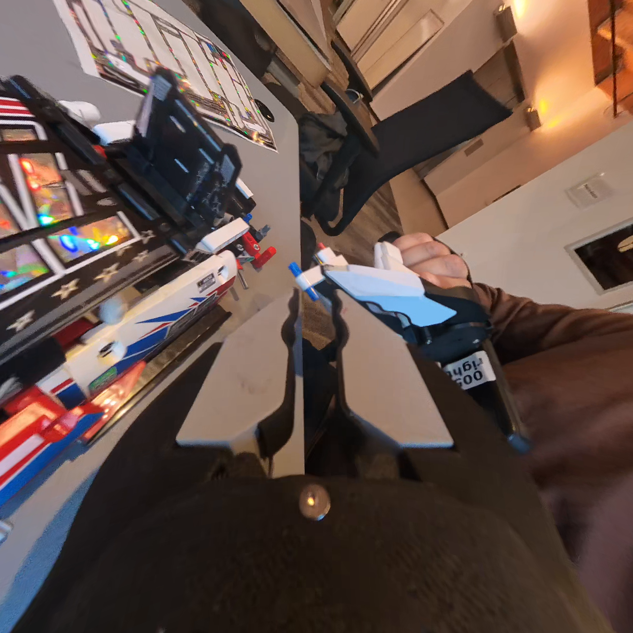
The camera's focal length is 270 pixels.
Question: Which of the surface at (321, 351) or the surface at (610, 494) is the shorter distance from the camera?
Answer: the surface at (610, 494)

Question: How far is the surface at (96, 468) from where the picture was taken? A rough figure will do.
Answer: 11 cm

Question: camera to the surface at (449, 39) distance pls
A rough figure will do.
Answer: 415 cm

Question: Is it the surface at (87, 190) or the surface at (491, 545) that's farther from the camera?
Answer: the surface at (87, 190)

